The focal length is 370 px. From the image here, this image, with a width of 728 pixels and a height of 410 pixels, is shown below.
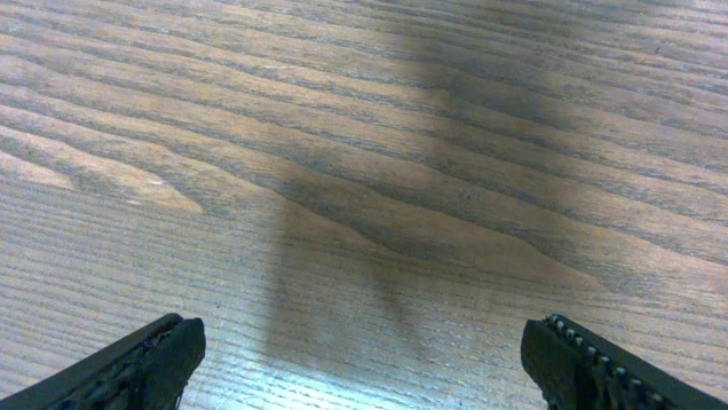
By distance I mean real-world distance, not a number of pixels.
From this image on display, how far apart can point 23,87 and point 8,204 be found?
0.054 meters

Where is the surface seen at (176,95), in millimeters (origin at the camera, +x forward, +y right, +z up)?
(164, -83, 48)

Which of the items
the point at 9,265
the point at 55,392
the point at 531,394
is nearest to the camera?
the point at 55,392

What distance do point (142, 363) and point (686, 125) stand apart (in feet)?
0.653

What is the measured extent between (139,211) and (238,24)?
0.093 metres

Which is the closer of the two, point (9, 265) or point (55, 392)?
point (55, 392)

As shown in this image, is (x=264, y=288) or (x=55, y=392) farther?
(x=264, y=288)

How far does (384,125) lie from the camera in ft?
0.512

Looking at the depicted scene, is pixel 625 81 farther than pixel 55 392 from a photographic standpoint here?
Yes

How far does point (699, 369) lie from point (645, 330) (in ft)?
0.073

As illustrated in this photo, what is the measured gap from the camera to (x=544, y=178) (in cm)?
14.8

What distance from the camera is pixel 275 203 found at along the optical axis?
0.506 ft

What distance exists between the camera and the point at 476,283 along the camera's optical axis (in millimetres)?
144

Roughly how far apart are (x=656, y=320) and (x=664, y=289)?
0.012 metres

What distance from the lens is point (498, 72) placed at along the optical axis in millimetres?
156

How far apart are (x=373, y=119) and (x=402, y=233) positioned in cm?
4.9

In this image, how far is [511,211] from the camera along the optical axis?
0.483 ft

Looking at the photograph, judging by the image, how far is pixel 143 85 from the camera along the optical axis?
0.546 ft

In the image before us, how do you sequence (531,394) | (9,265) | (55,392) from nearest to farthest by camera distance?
(55,392) → (531,394) → (9,265)

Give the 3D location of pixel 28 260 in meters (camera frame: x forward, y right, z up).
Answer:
(0.158, -0.143, -0.024)

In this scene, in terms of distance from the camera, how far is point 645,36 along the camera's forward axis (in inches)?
6.08

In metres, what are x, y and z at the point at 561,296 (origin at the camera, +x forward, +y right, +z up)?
(0.141, 0.076, -0.035)

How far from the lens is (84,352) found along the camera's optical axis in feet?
0.493
